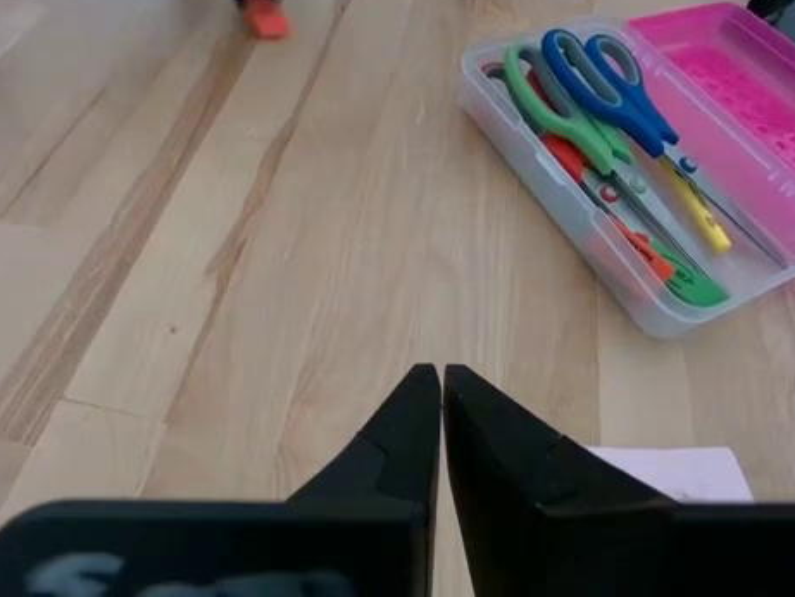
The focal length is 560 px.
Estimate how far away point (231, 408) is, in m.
0.239
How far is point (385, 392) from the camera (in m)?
0.252
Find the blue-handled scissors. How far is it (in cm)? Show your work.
Position in the image: (606, 87)
Edges: (558, 30), (783, 256)
Span in the image = sqrt((783 - 558)^2 + (256 - 30)^2) = 319 px
Real span: about 18.9 cm
Depth = focal length * real span / span in the image = 560 * 18.9 / 319 = 33.2 cm
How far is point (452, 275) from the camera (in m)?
0.293
